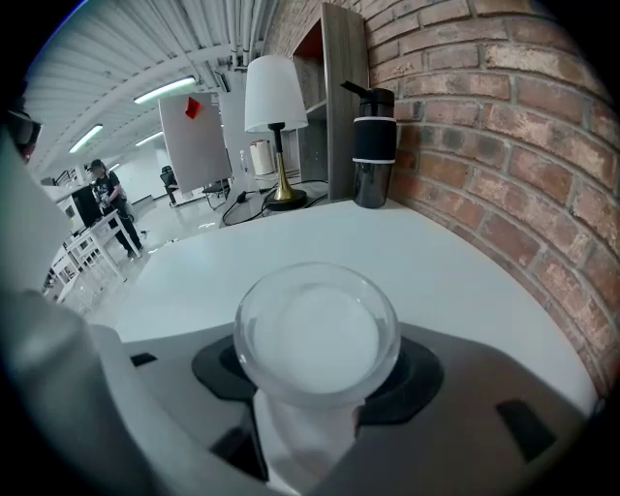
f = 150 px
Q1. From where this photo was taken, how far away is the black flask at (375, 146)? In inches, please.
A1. 9.5 in

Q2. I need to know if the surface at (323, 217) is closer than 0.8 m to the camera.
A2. yes

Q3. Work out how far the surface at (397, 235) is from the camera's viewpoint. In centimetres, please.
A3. 23.9 cm

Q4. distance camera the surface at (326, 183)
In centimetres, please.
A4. 59.1 cm

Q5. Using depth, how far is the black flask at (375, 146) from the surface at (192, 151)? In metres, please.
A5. 1.478 m

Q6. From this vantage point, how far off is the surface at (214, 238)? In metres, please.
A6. 0.259 m

